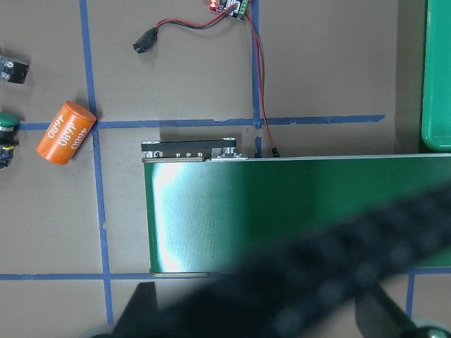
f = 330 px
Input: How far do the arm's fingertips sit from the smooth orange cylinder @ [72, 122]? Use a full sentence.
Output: The straight-line distance between the gripper tips and the smooth orange cylinder @ [72, 122] is 378 millimeters.
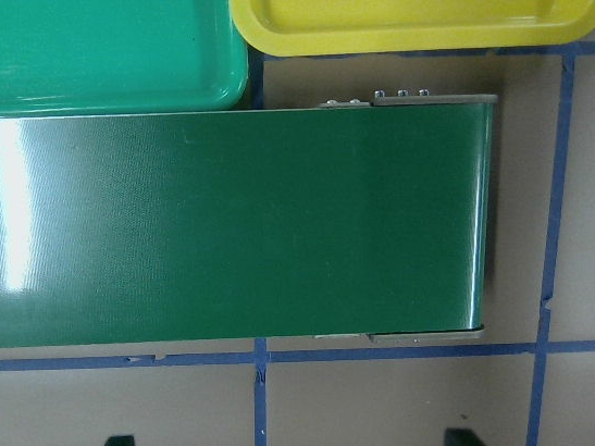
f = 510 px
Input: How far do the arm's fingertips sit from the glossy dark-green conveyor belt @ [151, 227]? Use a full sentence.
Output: The straight-line distance between the gripper tips and the glossy dark-green conveyor belt @ [151, 227] is 202 millimeters.
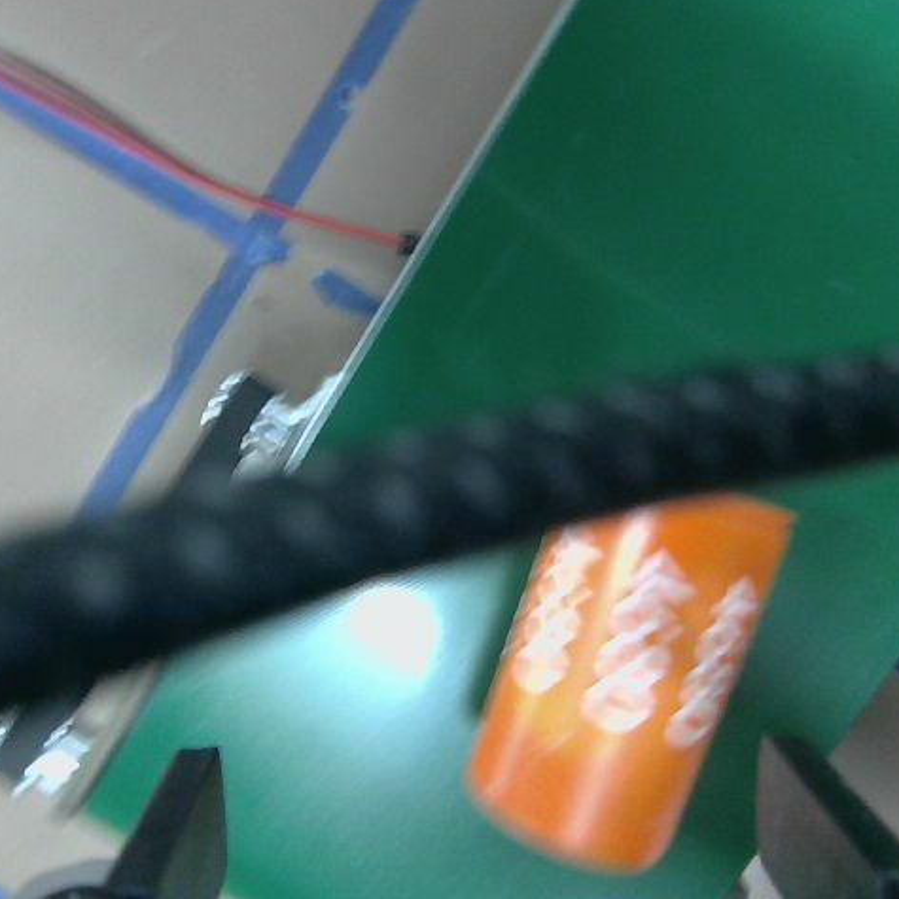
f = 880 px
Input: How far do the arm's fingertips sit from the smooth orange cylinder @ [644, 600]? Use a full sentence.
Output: The straight-line distance between the gripper tips and the smooth orange cylinder @ [644, 600] is 48 millimeters.
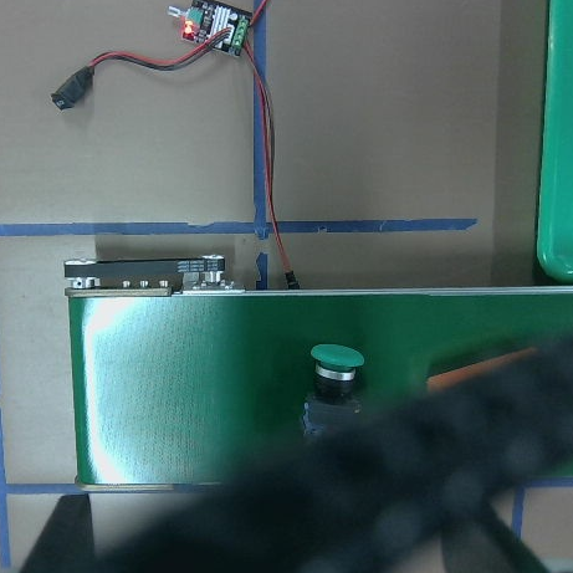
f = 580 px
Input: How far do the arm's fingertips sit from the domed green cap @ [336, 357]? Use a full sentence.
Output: The straight-line distance between the gripper tips and the domed green cap @ [336, 357] is 271 millimeters.
